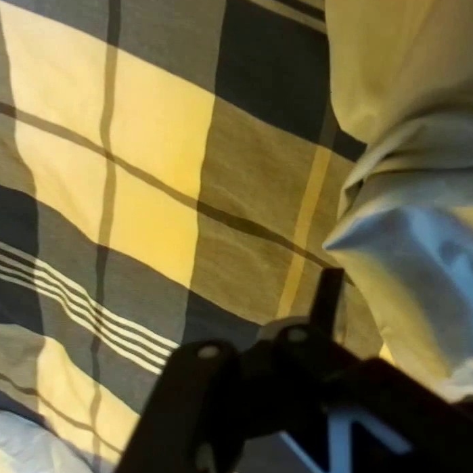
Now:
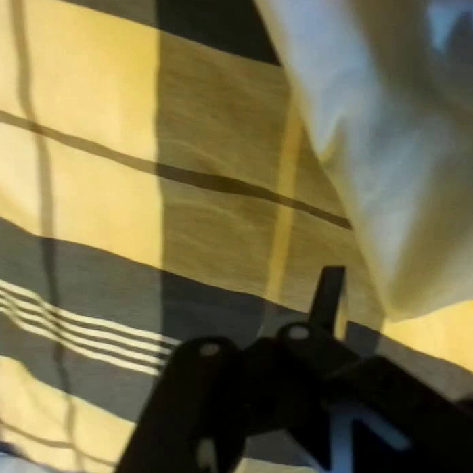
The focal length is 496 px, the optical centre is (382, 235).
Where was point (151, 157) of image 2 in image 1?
[195, 195]
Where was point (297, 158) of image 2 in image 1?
[312, 216]
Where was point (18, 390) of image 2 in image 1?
[57, 370]
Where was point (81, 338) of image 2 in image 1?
[115, 335]
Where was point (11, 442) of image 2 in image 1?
[44, 415]
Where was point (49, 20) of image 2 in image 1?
[133, 74]
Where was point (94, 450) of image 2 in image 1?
[108, 436]
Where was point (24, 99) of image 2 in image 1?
[104, 132]
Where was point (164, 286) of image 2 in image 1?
[188, 304]
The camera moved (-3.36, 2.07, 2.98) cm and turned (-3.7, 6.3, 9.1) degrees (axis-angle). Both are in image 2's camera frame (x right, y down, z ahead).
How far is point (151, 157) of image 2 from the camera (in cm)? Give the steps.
Match in image 1: (195, 195)
Lens distortion: small
Corrected for the turn = (195, 195) rotated by (3.7, -6.3, -9.1) degrees = (122, 196)
Shift in y = 196 - 157 = 39 px
Pixels from centre = 196 - 235 = -39 px
Depth = (focal length · move down - pixels from centre · move ahead) / shift = (496 · 2.07 - (-39) · 2.98) / 39 = (1026.72 - (-116.22)) / 39 = 1142.94 / 39 = 29.3 cm
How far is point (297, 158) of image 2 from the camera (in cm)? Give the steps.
Match in image 1: (312, 216)
Lens distortion: small
Corrected for the turn = (312, 216) rotated by (3.7, -6.3, -9.1) degrees = (250, 199)
Shift in x = 250 - 297 = -47 px
Pixels from centre = 250 - 382 = -132 px
Depth = (focal length · move right - pixels from centre · move ahead) / shift = (496 · (-3.36) - (-132) · 2.98) / (-47) = (-1666.56 - (-393.36)) / (-47) = -1273.2 / (-47) = 27.1 cm
